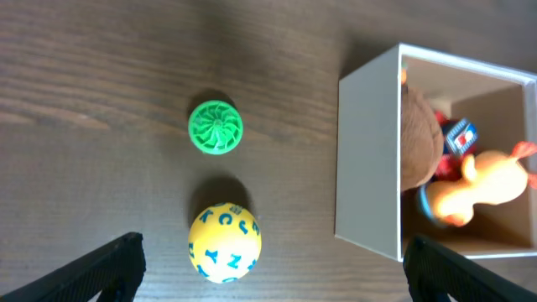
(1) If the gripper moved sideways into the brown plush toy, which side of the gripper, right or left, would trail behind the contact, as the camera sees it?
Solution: Left
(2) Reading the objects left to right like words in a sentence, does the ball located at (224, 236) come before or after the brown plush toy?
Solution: Before
